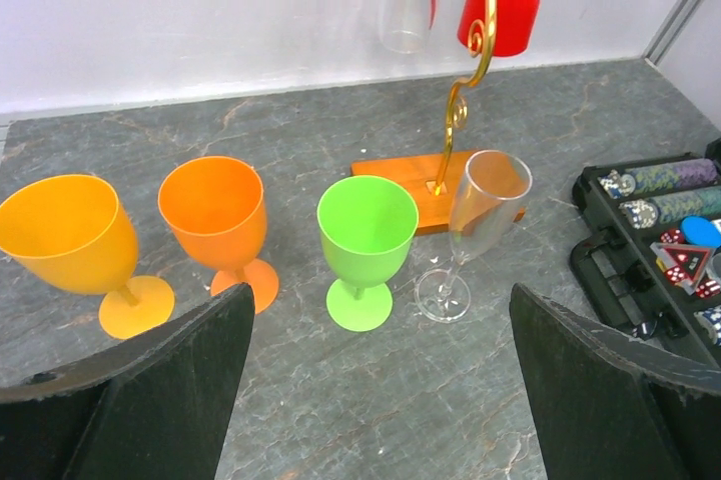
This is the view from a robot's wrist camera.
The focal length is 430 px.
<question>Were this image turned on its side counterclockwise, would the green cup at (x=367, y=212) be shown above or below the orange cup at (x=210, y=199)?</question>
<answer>Above</answer>
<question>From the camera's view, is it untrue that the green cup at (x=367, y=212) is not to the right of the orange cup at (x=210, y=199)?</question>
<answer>Yes</answer>
